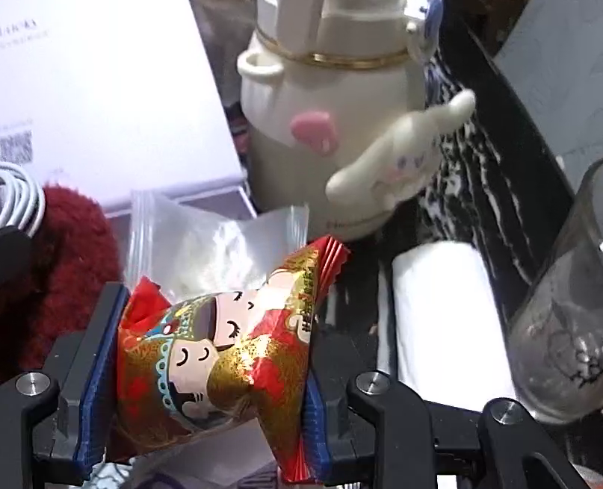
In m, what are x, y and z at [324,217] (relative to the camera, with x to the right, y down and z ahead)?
(0.012, -0.014, 0.238)

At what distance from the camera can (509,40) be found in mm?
707

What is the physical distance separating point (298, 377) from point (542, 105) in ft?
2.229

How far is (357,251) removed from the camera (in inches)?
10.68

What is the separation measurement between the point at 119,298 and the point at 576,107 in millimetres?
650

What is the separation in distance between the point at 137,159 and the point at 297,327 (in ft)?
0.517

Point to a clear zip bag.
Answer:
(204, 238)

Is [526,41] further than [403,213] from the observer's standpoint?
Yes

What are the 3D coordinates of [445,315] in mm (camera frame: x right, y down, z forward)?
(70, 35, 213)

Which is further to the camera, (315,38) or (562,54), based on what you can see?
(562,54)

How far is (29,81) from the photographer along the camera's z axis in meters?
0.210

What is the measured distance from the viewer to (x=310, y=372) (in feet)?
0.289

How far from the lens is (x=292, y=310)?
89 millimetres

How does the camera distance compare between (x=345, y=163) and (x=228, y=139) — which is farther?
(x=228, y=139)

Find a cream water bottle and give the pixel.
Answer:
[331, 81]

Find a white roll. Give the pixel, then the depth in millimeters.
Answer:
(444, 313), 213 millimeters

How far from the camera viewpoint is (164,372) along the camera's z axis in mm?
85

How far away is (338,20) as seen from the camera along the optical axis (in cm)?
16.9

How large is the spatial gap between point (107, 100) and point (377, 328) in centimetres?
18.7

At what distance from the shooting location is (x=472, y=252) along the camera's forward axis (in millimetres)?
237
